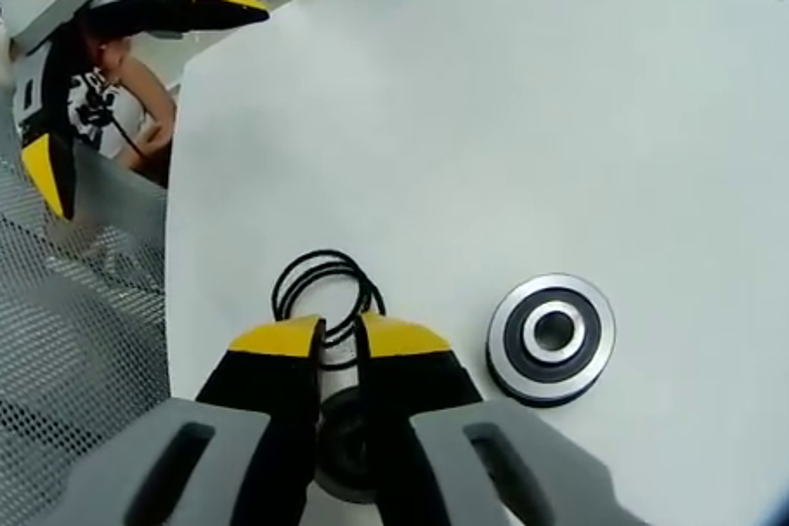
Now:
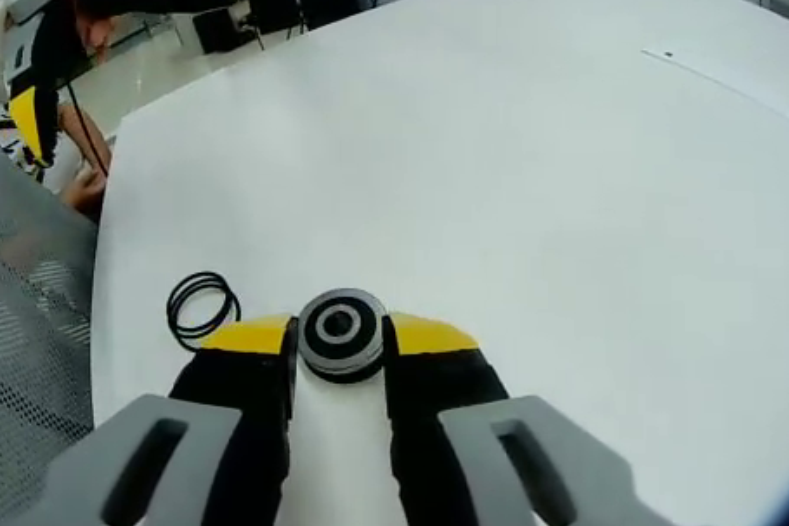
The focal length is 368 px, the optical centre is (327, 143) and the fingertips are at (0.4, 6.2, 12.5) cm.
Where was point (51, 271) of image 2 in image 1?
[116, 236]
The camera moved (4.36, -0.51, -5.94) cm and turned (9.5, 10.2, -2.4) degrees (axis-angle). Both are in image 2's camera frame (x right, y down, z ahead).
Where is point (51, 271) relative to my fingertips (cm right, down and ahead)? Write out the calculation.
Same point in image 1: (116, 236)
Lens distortion: too large to triangulate
Depth by eye: about 21.3 cm
Right of the camera: about -21.5 cm
Down from the camera: about 10.0 cm
From the fingertips = (right, down, depth) - fingertips = (-21.5, 10.0, 21.3) - (0.4, 6.2, 12.5) = (-21.9, 3.8, 8.8) cm
Would the fingertips close on that exact spot? no
